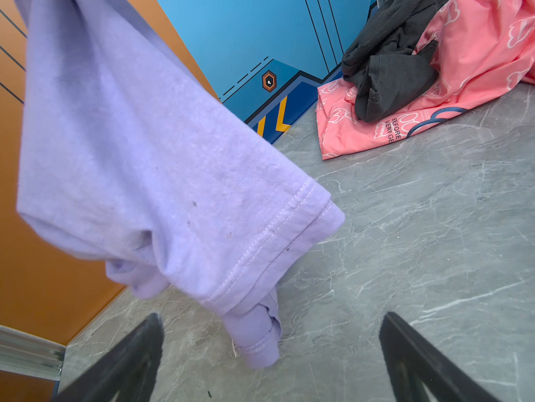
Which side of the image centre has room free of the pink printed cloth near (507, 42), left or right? left
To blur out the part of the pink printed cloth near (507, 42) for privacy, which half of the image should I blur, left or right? right
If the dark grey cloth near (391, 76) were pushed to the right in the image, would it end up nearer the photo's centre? no
